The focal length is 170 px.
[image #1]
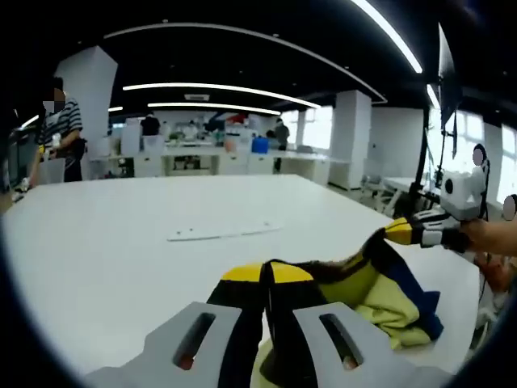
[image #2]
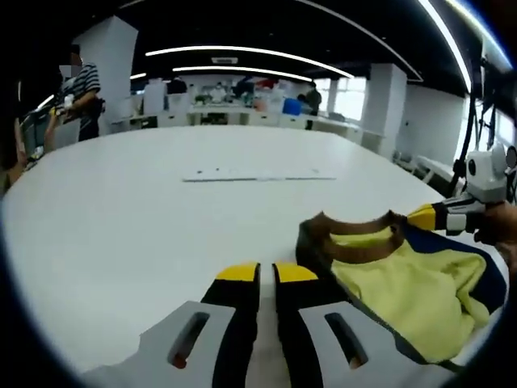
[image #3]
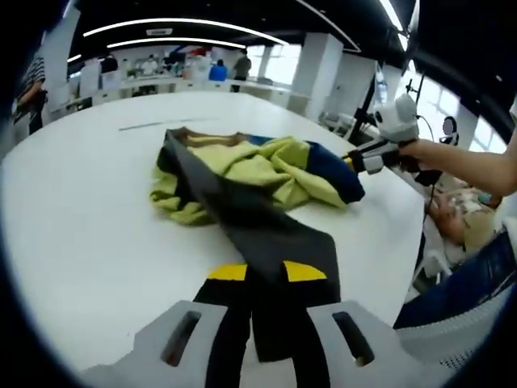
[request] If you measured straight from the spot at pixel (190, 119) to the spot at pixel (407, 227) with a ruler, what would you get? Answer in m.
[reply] 0.58 m.
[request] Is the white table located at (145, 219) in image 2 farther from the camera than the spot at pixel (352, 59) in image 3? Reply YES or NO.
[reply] NO.
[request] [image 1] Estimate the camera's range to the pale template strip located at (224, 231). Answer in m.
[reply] 0.39 m.
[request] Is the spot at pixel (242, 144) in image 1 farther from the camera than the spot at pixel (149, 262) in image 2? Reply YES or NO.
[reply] YES.
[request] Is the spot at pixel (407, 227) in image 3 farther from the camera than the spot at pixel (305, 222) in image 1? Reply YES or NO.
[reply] NO.
